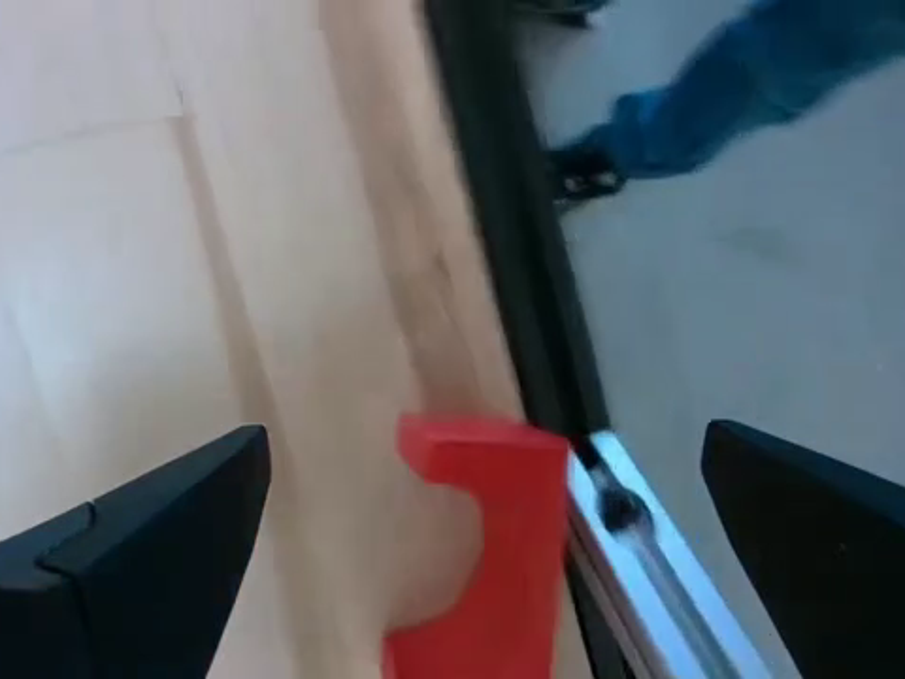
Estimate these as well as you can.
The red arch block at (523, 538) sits 0.044 m from the gripper's fingertips.
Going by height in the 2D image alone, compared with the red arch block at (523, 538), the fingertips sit higher.
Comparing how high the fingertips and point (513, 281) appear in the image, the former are lower.
